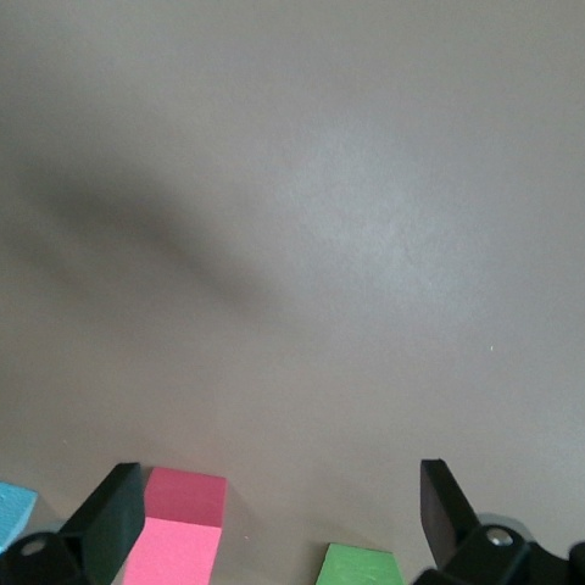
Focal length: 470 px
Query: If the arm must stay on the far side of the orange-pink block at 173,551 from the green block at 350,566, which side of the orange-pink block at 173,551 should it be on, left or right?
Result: left
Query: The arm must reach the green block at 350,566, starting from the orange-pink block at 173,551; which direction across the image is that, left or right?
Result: right
